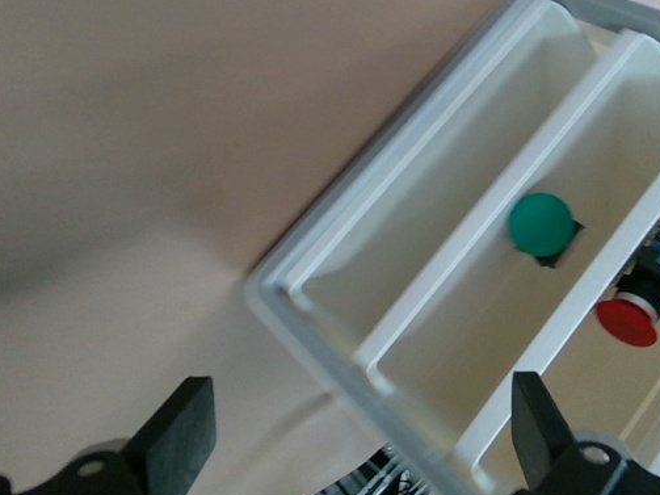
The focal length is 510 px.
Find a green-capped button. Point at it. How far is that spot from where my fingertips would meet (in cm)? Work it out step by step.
Where the fingertips would meet: pixel (365, 385), depth: about 16.4 cm
Green-capped button: pixel (541, 225), depth: about 28.7 cm
Forward = object depth - fingertip depth = 28.7 - 16.4 = 12.3 cm
Right of the fingertips: about 9.1 cm
Down from the fingertips: about -4.4 cm
Straight-line distance = sqrt(forward^2 + right^2 + down^2) = sqrt(12.3^2 + 9.1^2 + (-4.4)^2) = 15.9 cm
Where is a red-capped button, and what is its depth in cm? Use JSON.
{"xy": [635, 301], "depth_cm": 28.4}
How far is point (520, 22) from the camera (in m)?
0.309
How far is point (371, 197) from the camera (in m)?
0.295
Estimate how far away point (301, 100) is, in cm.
25.7
